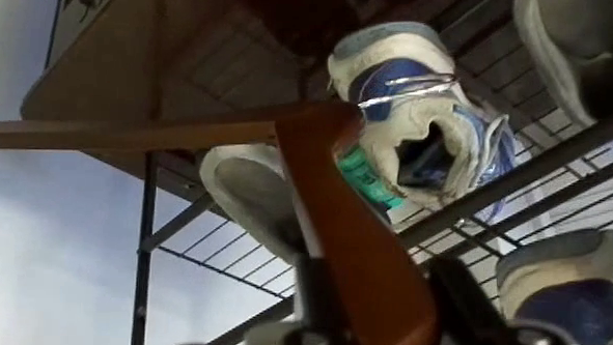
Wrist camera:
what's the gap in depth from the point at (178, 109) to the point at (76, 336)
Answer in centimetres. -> 19.5
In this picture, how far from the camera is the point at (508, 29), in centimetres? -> 63.5
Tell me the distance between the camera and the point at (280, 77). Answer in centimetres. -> 88.2
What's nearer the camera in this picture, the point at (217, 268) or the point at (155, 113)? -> point at (155, 113)
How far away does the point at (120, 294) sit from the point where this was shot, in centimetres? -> 120.0
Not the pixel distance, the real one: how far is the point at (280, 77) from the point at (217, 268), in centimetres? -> 59.8
